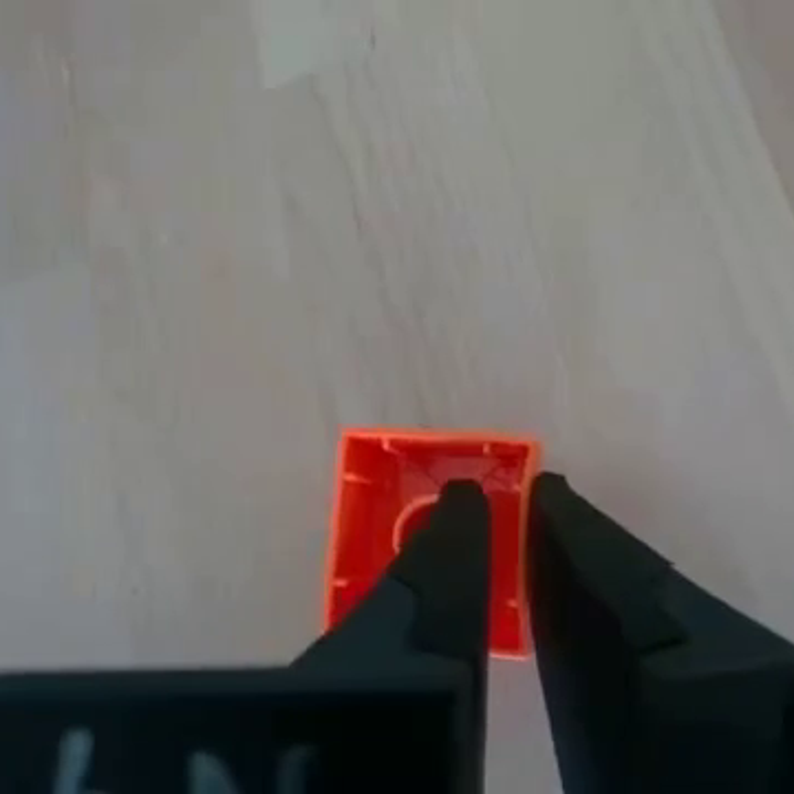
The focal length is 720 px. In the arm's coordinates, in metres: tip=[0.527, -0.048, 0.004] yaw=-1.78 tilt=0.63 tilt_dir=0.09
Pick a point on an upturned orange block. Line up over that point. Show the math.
Upturned orange block: pixel (371, 501)
Spot straight below the gripper: (524, 520)
Gap right in the picture: about -0.021 m
Gap up in the picture: about 0.002 m
Picture right, in the arm's axes = (cos(yaw), sin(yaw)) = (cos(-1.78), sin(-1.78)) = (-0.208, -0.978)
Picture up, in the arm's axes = (-sin(yaw), cos(yaw)) = (0.978, -0.208)
Move = gap right * picture right + gap up * picture up = -0.021 * (-0.208, -0.978) + 0.002 * (0.978, -0.208) = (0.006, 0.020) m
Goal = tip + move = (0.527, -0.048) + (0.006, 0.020) = (0.533, -0.028) m
Length of the move = sqrt(0.006^2 + 0.020^2) = 0.021 m
Lined up to begin with (within 0.02 m)? 0.021 >= 0.02, so no
